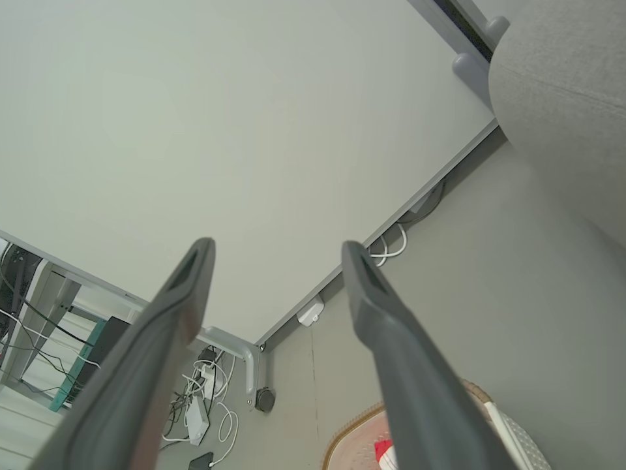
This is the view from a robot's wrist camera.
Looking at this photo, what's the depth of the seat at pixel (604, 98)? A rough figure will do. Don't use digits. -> two hundred forty-one millimetres
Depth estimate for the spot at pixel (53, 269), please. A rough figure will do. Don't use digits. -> nine hundred eighty-one millimetres
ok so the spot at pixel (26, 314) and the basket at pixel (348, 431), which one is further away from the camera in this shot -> the spot at pixel (26, 314)
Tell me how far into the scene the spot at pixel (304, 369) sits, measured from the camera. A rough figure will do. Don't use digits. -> nine hundred two millimetres
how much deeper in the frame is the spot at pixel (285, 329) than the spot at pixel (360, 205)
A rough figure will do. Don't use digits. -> three hundred three millimetres
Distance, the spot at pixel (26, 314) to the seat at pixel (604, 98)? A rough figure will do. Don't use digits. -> one thousand five hundred fifty-eight millimetres
